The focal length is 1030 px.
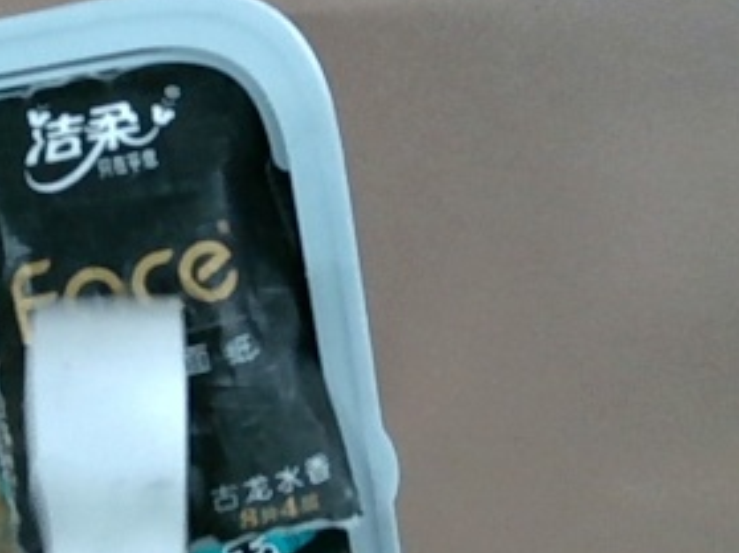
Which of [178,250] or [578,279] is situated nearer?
[178,250]

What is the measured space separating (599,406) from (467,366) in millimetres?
37

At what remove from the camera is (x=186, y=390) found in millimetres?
136

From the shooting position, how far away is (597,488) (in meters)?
0.292

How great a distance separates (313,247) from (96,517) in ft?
0.156

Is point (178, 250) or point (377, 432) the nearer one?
point (178, 250)

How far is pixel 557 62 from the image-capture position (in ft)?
0.863

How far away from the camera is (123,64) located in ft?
0.456

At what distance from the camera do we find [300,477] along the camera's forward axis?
0.143 meters

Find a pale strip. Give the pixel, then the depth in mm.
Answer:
[109,498], 134 mm

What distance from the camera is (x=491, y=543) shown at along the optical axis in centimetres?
29.4

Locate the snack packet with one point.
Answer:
(141, 281)

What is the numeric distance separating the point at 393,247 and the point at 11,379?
0.144 meters

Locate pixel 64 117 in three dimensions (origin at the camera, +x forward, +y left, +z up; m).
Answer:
(0.136, 0.042, 0.022)

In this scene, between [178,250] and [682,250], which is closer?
[178,250]

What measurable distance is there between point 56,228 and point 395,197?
14.4 centimetres

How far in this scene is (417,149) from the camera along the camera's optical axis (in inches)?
10.48

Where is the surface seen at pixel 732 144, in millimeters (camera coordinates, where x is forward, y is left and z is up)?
(271, -88, 33)

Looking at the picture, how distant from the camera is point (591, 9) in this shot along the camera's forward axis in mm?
260
